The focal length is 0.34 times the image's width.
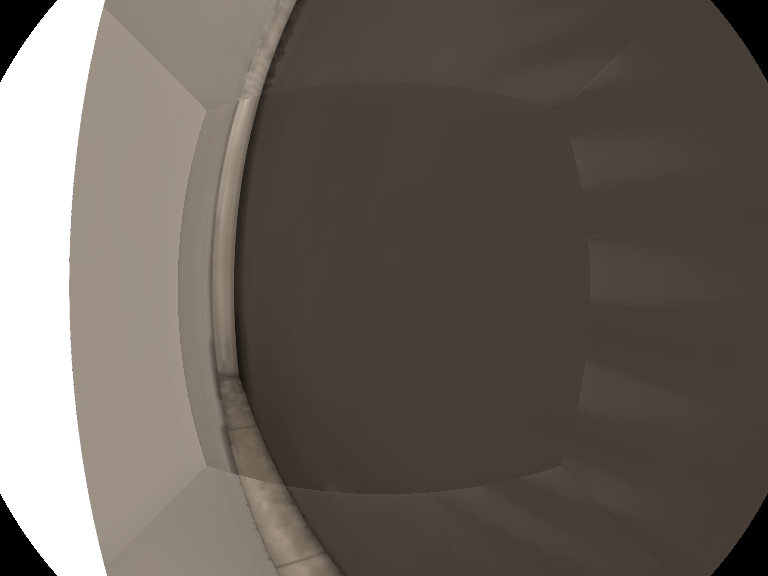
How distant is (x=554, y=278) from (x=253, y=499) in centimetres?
65.6

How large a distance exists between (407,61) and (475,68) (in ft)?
0.211

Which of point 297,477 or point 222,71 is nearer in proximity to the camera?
point 222,71

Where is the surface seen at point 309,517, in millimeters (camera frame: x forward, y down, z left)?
(327, 408, 132)

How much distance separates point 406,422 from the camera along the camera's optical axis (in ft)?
0.435

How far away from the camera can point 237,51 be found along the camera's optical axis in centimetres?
7.4

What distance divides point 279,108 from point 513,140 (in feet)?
1.882

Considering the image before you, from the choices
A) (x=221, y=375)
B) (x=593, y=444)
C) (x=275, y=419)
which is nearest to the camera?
(x=593, y=444)

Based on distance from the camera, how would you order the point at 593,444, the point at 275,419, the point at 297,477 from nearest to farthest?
the point at 593,444 < the point at 297,477 < the point at 275,419

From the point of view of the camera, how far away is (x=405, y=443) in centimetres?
13.3

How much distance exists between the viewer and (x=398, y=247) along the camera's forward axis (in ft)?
0.454

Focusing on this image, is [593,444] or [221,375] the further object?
[221,375]

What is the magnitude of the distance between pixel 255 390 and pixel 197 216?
644 mm

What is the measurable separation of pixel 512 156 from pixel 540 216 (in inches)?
1.05

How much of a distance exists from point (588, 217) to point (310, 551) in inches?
22.66

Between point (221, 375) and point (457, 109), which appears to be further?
point (221, 375)

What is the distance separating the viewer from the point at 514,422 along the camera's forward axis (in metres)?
0.083

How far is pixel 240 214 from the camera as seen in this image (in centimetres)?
88.4

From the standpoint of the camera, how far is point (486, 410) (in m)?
0.094

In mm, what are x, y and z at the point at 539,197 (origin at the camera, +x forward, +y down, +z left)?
(77, -32, -54)

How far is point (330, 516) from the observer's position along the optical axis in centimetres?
24.2

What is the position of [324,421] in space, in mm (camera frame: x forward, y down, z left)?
(226, 128, 57)

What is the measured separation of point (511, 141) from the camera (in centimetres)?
8.3
